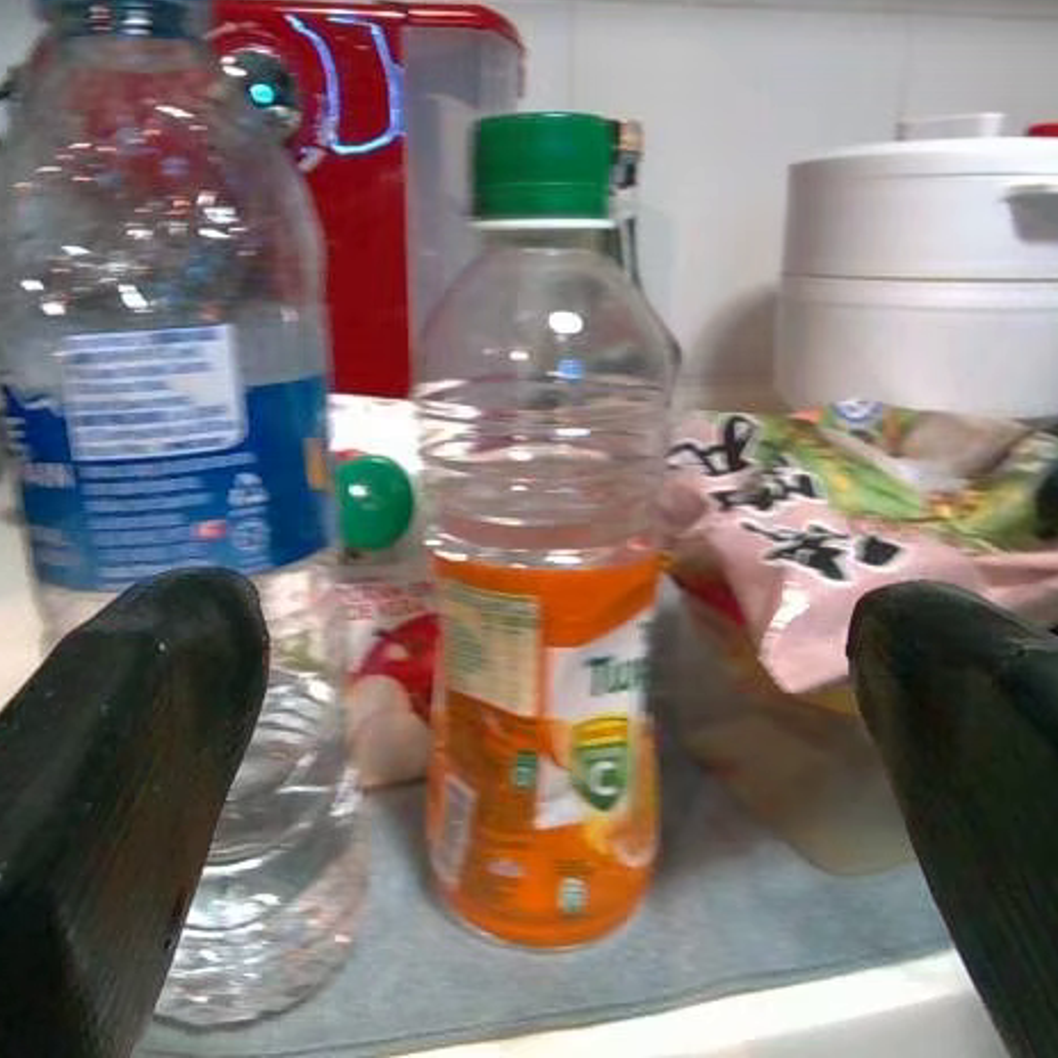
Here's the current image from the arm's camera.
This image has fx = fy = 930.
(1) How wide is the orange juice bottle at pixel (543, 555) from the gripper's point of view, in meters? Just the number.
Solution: 0.048
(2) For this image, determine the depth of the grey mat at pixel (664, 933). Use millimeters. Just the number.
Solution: 223
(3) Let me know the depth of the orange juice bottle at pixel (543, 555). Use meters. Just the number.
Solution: 0.189
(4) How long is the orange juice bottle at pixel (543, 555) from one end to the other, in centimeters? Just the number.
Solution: 18.0
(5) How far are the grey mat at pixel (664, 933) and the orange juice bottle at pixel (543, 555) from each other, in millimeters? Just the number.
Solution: 104
